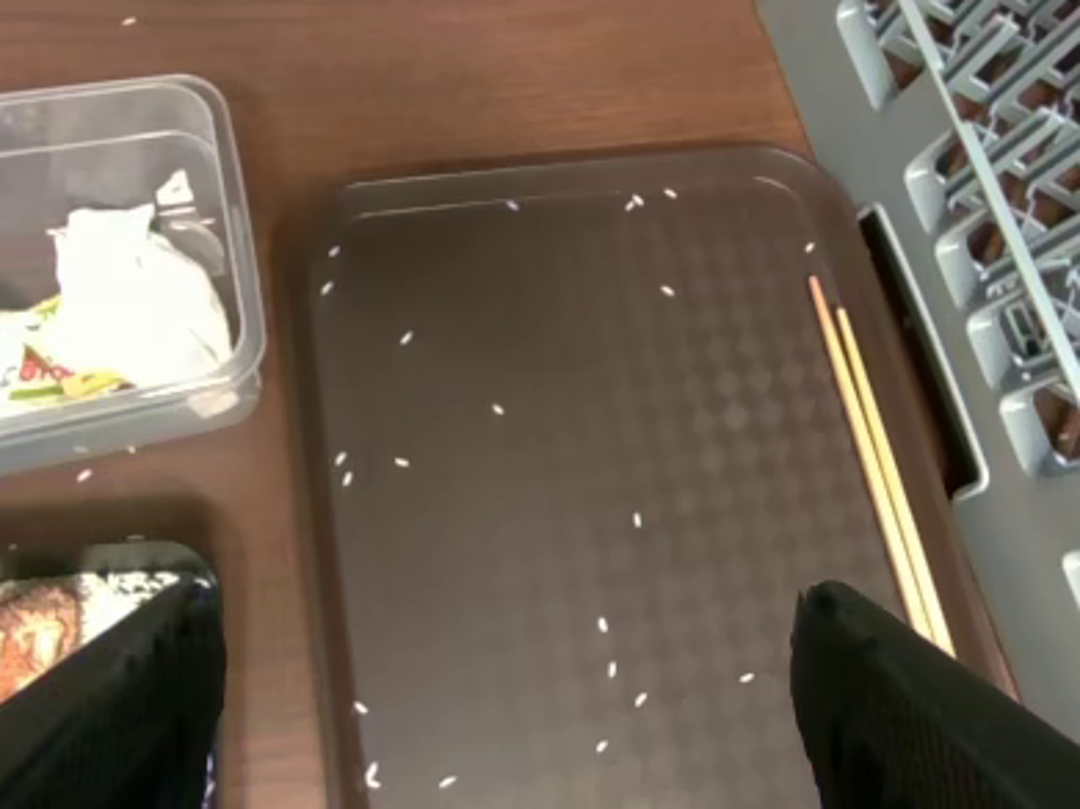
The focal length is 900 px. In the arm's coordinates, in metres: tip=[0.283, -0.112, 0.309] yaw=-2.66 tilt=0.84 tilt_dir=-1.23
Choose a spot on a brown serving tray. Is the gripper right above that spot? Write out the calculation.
Brown serving tray: pixel (589, 492)
Going straight down, the gripper lands at: (394, 653)
Gap right in the image ≈ 0.086 m
Gap up in the image ≈ 0.071 m
Image right, in the arm's axes = (cos(yaw), sin(yaw)) = (cos(-2.66), sin(-2.66)) = (-0.886, -0.463)
Image up, in the arm's axes = (-sin(yaw), cos(yaw)) = (0.463, -0.886)
Move = gap right × image right + gap up × image up = 0.086 × (-0.886, -0.463) + 0.071 × (0.463, -0.886) = (-0.043, -0.103) m
Goal = tip + move = (0.283, -0.112) + (-0.043, -0.103) = (0.240, -0.215) m
Distance to move = √((-0.043)² + (-0.103)²) = 0.112 m
Lined up (within 0.02 m)? 0.112 ≥ 0.02, so no
